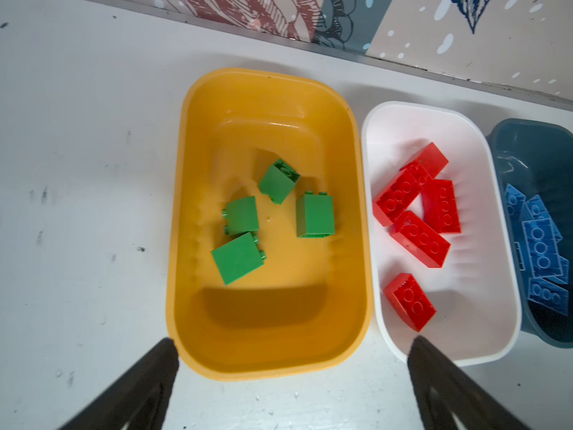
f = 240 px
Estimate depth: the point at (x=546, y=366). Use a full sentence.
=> The distance between the lens and the point at (x=546, y=366) is 30.9 cm.
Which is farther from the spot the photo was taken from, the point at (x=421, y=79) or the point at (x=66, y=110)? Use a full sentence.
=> Given the point at (x=421, y=79) and the point at (x=66, y=110), the farther one from the lens is the point at (x=421, y=79).
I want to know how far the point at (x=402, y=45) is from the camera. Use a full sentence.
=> The point at (x=402, y=45) appears at a camera distance of 35.9 cm.
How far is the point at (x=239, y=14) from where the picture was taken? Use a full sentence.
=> The camera sees the point at (x=239, y=14) at a depth of 32.3 cm.
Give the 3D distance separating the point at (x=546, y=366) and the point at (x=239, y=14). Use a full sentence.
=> The actual distance between the point at (x=546, y=366) and the point at (x=239, y=14) is close to 59.4 cm.
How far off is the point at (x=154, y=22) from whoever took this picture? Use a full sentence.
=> The estimated depth of the point at (x=154, y=22) from the camera is 28.6 cm.
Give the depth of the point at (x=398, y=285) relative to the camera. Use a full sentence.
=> The z-distance from the camera to the point at (x=398, y=285) is 26.0 cm.
